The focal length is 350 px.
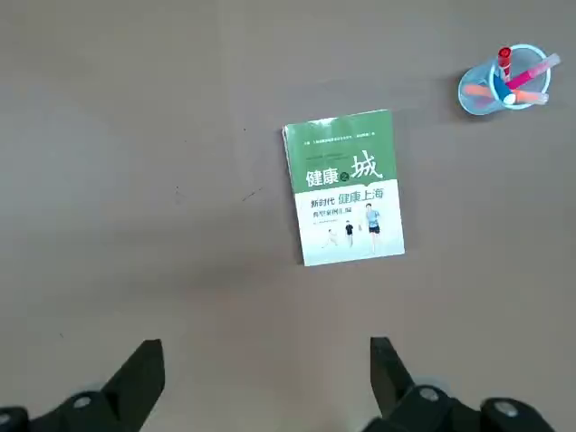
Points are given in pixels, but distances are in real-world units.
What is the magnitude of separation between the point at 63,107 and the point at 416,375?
2.661ft

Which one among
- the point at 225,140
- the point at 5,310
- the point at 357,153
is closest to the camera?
the point at 357,153

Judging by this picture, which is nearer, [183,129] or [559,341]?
[183,129]

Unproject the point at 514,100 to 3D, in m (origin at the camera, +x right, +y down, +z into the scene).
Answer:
(0.329, -0.167, 0.503)

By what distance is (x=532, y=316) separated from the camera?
0.663 metres

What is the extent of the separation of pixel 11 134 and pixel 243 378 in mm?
606

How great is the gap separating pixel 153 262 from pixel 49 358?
0.931 feet

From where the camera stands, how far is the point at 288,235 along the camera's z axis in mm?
635

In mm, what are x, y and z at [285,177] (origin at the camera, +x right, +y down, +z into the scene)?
(-4, -69, 619)

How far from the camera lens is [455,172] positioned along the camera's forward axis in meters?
0.622

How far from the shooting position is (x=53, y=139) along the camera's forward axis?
60.7 centimetres

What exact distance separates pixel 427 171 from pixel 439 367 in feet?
1.248

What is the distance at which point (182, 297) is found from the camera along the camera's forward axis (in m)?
0.652

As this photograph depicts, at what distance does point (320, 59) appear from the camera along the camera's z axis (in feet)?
1.942

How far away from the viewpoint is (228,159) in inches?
24.21

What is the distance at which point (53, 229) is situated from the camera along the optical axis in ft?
2.070

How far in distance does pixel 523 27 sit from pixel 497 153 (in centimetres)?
21.1

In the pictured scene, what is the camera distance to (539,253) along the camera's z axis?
645 millimetres

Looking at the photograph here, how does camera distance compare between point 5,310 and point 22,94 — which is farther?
point 5,310

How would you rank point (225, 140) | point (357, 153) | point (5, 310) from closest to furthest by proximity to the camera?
point (357, 153) < point (225, 140) < point (5, 310)

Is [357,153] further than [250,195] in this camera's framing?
No

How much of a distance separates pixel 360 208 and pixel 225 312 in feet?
1.028

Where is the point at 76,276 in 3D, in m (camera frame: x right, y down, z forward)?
(-0.391, 0.112, 0.644)
